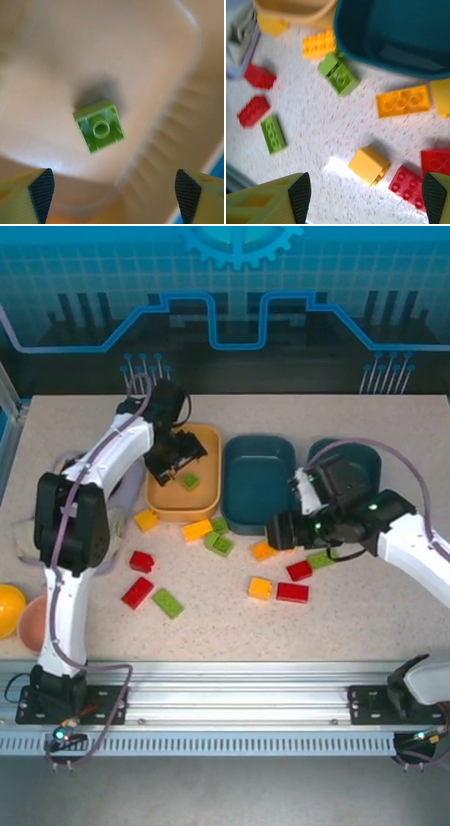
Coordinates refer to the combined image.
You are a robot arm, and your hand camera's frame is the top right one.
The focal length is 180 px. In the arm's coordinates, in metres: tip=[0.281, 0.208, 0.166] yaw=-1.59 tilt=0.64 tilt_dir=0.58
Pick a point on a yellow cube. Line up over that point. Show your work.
Yellow cube: pixel (369, 165)
Going straight down, the gripper lands at: (411, 146)
Offset right in the image ≈ -0.049 m
Offset up in the image ≈ -0.022 m
Image right, in the arm's axes = (cos(yaw), sin(yaw)) = (cos(-1.59), sin(-1.59)) = (-0.019, -1.000)
Image up, in the arm's axes = (-sin(yaw), cos(yaw)) = (1.000, -0.019)
Move = offset right * image right + offset up * image up = -0.049 * (-0.019, -1.000) + (-0.022) * (1.000, -0.019) = (-0.021, 0.049) m
Goal = tip + move = (0.281, 0.208) + (-0.021, 0.049) = (0.260, 0.257) m
Distance to move = sqrt((-0.021)^2 + 0.049^2) = 0.053 m
Already lined up (within 0.02 m)? 0.053 >= 0.02, so no
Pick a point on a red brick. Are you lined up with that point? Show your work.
Red brick: pixel (407, 185)
Going straight down, the gripper lands at: (411, 146)
Offset right in the image ≈ -0.004 m
Offset up in the image ≈ -0.045 m
Image right, in the arm's axes = (cos(yaw), sin(yaw)) = (cos(-1.59), sin(-1.59)) = (-0.019, -1.000)
Image up, in the arm's axes = (-sin(yaw), cos(yaw)) = (1.000, -0.019)
Move = offset right * image right + offset up * image up = -0.004 * (-0.019, -1.000) + (-0.045) * (1.000, -0.019) = (-0.045, 0.005) m
Goal = tip + move = (0.281, 0.208) + (-0.045, 0.005) = (0.236, 0.213) m
Distance to move = sqrt((-0.045)^2 + 0.005^2) = 0.045 m
Lined up (within 0.02 m)? 0.045 >= 0.02, so no
